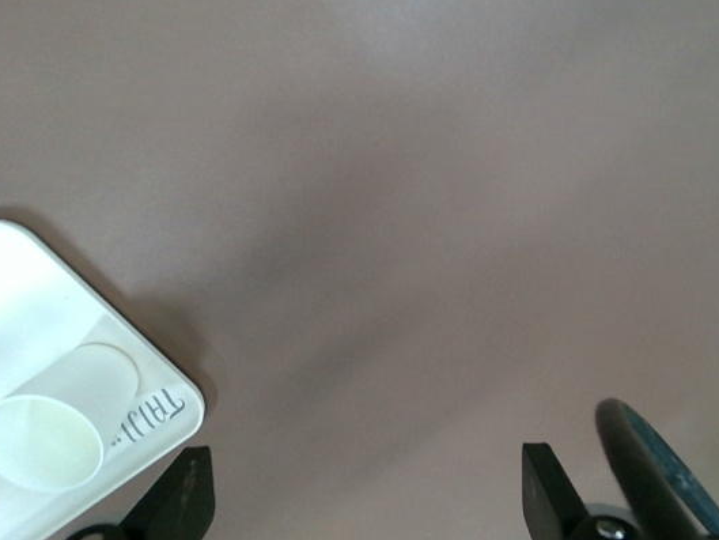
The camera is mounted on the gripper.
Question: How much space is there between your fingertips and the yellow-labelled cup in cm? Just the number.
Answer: not in view

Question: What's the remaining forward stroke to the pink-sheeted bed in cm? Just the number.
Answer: pink-sheeted bed not found

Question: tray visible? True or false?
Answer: true

